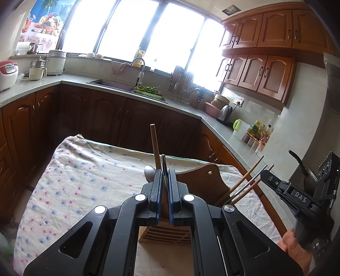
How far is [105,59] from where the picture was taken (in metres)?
1.285

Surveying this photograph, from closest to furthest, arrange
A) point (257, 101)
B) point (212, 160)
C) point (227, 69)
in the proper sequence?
point (212, 160) → point (257, 101) → point (227, 69)

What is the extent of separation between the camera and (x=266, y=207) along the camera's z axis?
39.8 cm

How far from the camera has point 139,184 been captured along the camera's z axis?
13.25 inches

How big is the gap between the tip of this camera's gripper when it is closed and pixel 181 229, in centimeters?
10.9

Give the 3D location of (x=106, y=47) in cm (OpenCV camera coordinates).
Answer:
(-78.6, -127.0, 136.0)

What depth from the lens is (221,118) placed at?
135.4cm

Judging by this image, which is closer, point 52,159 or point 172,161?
point 52,159

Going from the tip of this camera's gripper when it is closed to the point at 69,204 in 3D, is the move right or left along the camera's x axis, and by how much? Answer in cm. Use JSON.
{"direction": "left", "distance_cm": 19.8}

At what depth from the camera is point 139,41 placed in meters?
1.392

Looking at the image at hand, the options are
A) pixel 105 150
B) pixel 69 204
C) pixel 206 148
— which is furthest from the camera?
pixel 206 148

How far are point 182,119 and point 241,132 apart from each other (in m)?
0.566

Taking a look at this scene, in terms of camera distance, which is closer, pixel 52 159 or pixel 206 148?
pixel 52 159

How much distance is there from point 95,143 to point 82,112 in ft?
2.830

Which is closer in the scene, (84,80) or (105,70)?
(84,80)

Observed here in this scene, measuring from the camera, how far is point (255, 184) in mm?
176

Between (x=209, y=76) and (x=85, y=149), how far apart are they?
6.245ft

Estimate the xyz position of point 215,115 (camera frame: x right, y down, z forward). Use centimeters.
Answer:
(63.4, -28.6, 148.6)

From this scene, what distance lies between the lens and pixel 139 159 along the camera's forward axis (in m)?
0.431

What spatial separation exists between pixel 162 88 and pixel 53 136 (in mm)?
1396

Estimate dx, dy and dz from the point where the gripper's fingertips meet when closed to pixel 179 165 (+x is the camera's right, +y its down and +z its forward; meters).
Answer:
(0.059, 0.063, 0.339)

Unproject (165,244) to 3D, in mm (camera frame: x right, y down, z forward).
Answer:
(5, 215, 204)

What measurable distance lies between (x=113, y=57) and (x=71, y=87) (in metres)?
0.866

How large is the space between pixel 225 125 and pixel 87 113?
1.433 meters

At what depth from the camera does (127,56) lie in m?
1.473

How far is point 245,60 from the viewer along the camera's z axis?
1002mm

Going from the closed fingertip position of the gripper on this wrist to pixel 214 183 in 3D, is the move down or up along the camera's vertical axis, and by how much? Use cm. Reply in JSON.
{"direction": "down", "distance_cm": 4.0}
